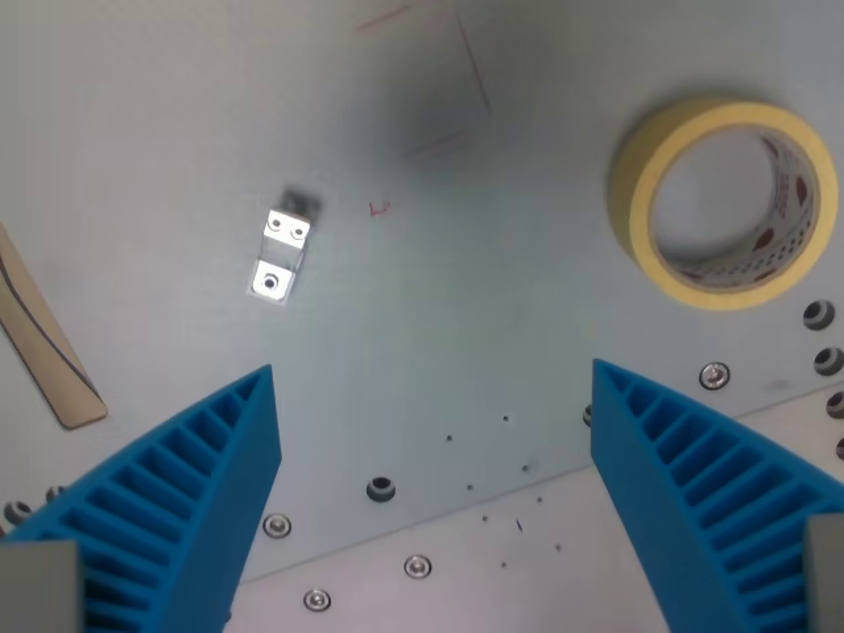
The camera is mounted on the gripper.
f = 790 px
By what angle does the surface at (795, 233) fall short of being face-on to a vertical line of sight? 90 deg
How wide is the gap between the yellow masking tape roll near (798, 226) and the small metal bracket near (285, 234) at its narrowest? 6.1 inches
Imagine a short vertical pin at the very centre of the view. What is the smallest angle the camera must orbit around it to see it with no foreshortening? 71 deg
